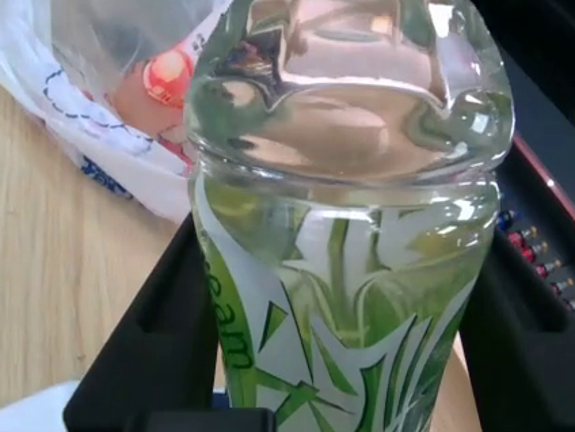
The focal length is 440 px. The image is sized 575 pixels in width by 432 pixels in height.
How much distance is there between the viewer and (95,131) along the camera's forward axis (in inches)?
11.99

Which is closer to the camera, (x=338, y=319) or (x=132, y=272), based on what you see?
(x=338, y=319)

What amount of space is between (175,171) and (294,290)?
0.266 metres

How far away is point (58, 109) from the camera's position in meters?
0.295

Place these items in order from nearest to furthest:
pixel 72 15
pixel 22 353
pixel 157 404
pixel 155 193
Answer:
1. pixel 157 404
2. pixel 22 353
3. pixel 155 193
4. pixel 72 15

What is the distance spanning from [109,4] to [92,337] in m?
0.352

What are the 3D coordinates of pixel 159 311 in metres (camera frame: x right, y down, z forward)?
(-0.025, 0.019, 0.086)

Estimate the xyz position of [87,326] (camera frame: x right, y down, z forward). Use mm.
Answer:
(-115, 64, 257)

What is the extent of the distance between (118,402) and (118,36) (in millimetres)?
477

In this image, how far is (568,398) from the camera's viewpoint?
0.065m

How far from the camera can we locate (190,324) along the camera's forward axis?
0.083 metres

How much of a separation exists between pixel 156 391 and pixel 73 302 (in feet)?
0.712

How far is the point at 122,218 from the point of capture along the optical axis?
13.42 inches

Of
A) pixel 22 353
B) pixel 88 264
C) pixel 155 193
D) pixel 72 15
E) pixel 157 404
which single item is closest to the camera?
pixel 157 404

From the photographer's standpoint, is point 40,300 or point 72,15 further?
point 72,15

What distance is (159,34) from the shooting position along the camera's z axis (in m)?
0.478

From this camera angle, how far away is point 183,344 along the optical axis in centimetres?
7.8

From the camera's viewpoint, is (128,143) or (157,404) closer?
(157,404)

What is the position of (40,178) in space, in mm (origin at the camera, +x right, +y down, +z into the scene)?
(-157, -24, 285)

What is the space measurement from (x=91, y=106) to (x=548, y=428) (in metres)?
0.326

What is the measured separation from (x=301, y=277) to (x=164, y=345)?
2.7 cm

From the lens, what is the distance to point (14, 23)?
1.021ft

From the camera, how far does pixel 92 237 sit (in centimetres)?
30.0
